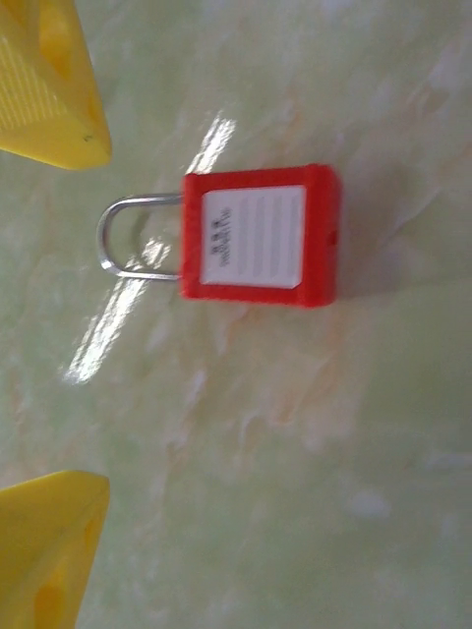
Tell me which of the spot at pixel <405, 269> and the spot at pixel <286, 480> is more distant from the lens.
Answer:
The spot at pixel <286, 480>.
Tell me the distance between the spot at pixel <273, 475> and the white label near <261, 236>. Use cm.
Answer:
8.4cm.
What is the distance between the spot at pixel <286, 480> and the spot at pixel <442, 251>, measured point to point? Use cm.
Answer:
9.0cm.
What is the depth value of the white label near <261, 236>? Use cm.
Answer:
11.0cm.
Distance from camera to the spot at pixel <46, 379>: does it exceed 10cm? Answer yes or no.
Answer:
Yes.
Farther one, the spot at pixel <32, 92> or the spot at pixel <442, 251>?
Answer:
The spot at pixel <442, 251>.
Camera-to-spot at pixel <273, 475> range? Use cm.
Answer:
13.7cm.
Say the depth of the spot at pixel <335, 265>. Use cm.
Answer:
11.9cm.
